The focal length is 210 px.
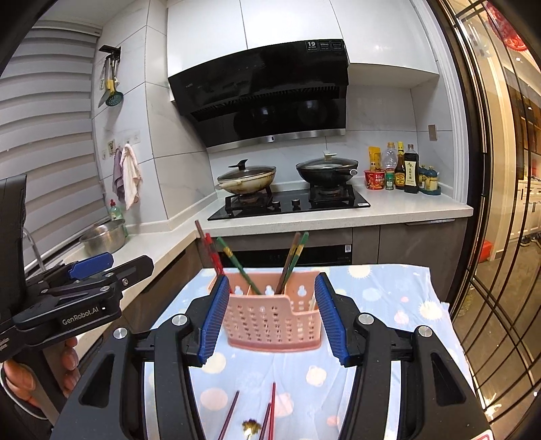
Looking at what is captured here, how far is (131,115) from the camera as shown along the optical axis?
0.736 metres

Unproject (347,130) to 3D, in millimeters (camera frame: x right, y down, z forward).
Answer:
(468, -607, 1147)

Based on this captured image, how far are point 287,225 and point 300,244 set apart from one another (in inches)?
19.26

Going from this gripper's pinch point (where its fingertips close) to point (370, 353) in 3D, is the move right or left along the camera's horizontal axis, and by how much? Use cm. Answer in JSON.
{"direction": "right", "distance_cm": 3.4}

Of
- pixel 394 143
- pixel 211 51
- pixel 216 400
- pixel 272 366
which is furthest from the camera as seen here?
pixel 394 143

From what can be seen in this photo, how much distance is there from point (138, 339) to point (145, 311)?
2.111 feet

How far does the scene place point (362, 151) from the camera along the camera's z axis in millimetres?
1178

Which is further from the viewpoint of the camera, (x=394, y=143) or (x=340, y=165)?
(x=394, y=143)

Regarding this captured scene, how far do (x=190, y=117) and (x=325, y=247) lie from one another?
40.18 inches

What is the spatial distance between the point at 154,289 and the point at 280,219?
554 mm

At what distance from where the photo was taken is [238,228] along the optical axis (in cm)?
85.5

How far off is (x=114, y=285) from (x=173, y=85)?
3.728 ft

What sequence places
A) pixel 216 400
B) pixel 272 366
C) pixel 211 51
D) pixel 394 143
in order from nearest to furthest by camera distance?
pixel 216 400, pixel 272 366, pixel 211 51, pixel 394 143

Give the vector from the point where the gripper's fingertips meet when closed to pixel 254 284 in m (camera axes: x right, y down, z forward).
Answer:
(-0.033, 0.065, 0.235)

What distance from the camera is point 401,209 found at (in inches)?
29.83

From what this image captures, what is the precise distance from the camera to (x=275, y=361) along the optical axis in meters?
0.324

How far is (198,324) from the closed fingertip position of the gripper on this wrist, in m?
0.059

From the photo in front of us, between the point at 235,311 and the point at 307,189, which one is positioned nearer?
the point at 235,311

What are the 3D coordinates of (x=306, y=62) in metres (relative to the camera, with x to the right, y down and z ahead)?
(0.155, -0.750, 0.723)

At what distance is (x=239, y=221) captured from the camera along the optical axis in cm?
89.7

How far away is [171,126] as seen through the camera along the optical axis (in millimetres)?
921

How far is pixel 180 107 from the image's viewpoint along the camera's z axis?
920 mm

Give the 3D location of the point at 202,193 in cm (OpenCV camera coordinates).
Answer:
(-43.3, -21.2, 125.4)

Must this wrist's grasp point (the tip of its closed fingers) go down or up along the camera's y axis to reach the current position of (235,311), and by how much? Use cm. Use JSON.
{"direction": "down", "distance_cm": 10.1}

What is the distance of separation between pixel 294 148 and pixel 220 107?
0.518 meters

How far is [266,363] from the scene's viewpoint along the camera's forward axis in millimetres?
323

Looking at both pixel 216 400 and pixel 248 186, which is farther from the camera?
pixel 248 186
